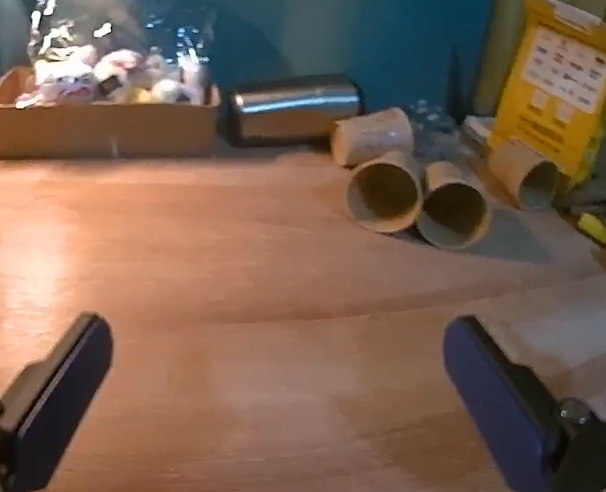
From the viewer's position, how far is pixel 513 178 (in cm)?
49.2

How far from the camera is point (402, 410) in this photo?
0.261 meters

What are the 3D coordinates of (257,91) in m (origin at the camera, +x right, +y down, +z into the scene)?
(-0.051, -0.178, 0.474)

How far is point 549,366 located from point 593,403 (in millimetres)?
54

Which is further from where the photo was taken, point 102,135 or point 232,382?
point 102,135

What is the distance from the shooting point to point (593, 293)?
390 millimetres

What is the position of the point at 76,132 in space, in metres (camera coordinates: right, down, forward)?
(-0.234, -0.114, 0.390)

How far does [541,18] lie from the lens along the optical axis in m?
0.448

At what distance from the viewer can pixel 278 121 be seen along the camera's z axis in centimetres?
48.3

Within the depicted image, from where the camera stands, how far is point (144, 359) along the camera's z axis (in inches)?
9.95

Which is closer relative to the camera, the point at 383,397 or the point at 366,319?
the point at 383,397

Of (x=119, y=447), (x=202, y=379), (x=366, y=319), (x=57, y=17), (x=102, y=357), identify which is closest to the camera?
(x=102, y=357)

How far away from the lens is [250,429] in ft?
0.763

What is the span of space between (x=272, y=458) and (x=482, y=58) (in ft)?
2.189

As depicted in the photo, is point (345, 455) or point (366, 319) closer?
point (345, 455)

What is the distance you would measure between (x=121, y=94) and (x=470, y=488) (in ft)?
1.493

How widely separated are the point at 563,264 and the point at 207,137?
423 mm

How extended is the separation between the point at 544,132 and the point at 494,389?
1.750ft

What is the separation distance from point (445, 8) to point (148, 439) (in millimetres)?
632

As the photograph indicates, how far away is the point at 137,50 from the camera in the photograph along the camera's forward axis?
41.9cm

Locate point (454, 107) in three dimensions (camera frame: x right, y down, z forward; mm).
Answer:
(257, -227, 665)

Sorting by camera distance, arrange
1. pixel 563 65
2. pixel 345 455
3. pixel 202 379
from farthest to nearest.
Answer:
pixel 563 65
pixel 202 379
pixel 345 455

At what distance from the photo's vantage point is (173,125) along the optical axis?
0.425 m
